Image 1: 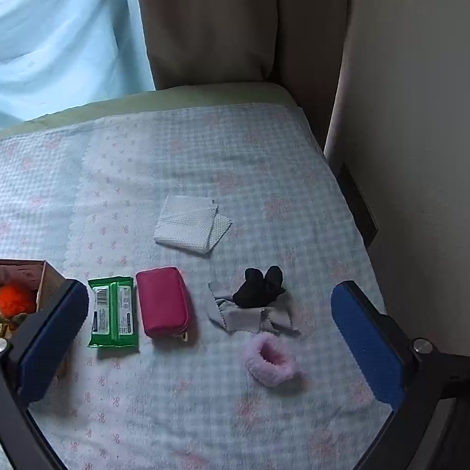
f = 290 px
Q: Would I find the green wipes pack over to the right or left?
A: left
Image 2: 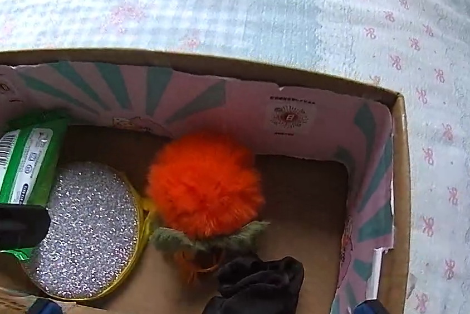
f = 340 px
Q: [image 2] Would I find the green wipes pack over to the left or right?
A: left
